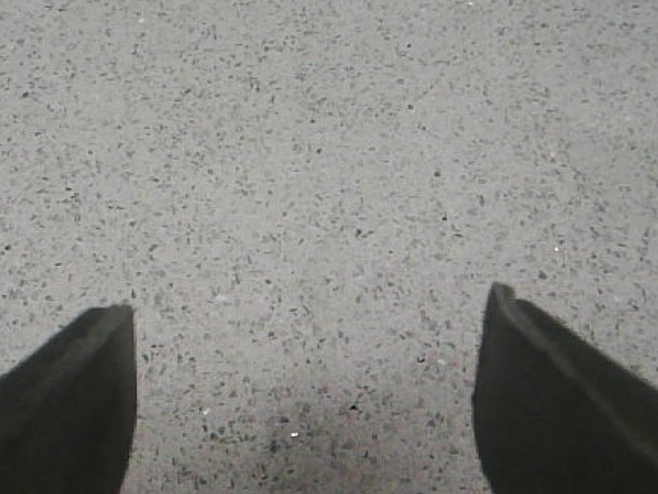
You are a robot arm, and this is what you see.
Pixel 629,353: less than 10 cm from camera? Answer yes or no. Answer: No
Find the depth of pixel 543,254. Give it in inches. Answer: 11.1 in
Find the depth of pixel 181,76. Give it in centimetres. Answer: 31.1 cm
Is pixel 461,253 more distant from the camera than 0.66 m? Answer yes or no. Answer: No
